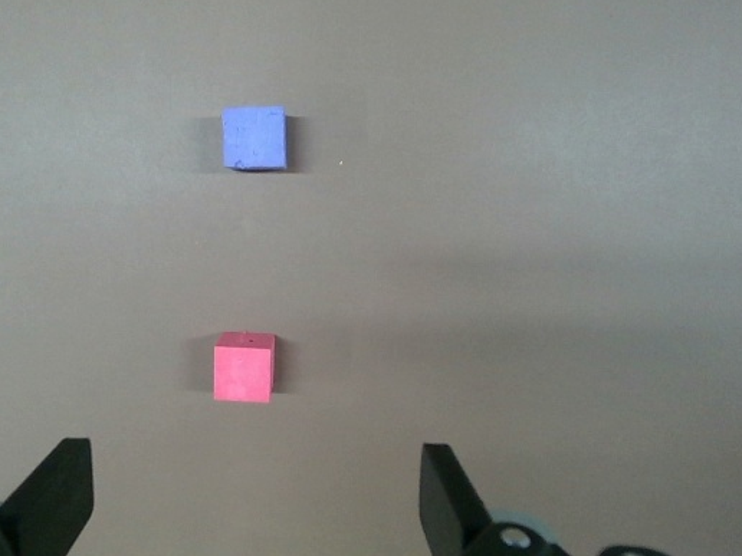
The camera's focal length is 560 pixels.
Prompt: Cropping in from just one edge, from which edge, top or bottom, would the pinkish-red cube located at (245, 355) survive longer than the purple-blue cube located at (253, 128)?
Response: Top.

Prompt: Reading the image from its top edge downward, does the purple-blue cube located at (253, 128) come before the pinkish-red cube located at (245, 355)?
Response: Yes.

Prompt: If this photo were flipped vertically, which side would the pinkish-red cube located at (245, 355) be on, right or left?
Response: Left.

